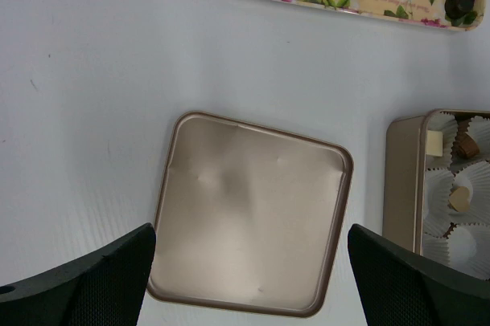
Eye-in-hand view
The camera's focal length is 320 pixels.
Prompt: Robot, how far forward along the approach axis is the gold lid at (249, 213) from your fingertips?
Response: Approximately 0.109 m.

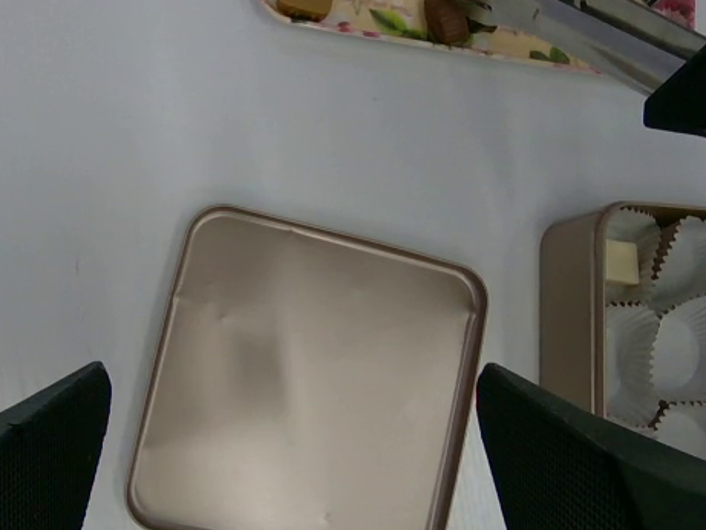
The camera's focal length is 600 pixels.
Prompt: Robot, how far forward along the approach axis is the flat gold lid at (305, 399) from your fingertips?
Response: Approximately 0.103 m.

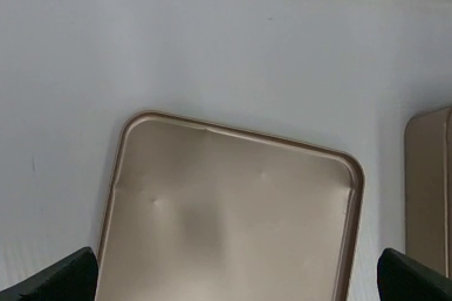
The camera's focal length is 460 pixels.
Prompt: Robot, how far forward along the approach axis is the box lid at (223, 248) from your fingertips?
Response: Approximately 0.112 m.

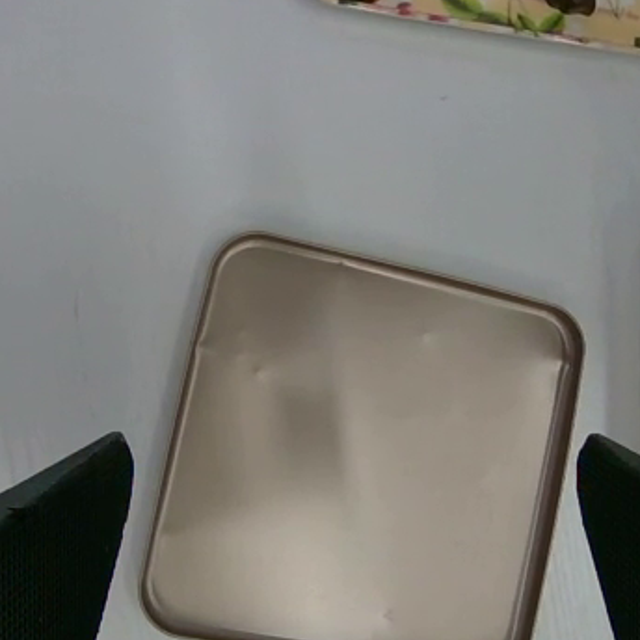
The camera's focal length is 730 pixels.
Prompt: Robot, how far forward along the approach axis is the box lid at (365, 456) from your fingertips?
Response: Approximately 0.109 m.

